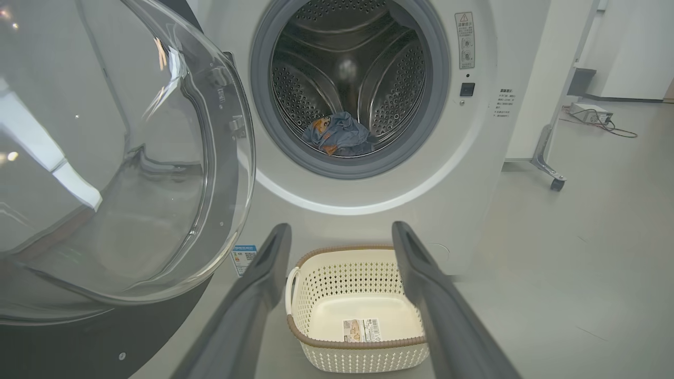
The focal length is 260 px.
Who is nearer to the camera, the point at column 280, row 20 or the point at column 390, row 209?
A) the point at column 390, row 209
B) the point at column 280, row 20
B)

Compared to the basket @ column 337, row 273, how much farther from the lens is the point at column 585, row 118?
A) 105.3cm
B) 61.1cm
A)

Work out how far the point at column 463, row 203 is from the camera's viewpoint.
A) 74.4cm
B) 50.4cm
C) 23.2cm
D) 34.2cm
B)

If I drew a straight line from the point at column 390, row 209 to the basket @ column 337, row 273, how long would it be?
A) 19.0cm
B) 27.3cm
C) 56.7cm
D) 39.4cm
A)

camera to the point at column 607, row 349 distance pls
A) 26.3cm
B) 48.3cm
C) 162.6cm
D) 88.6cm
B)

The point at column 455, row 78: more than 60cm from the lens or not?
A) No
B) Yes
A)

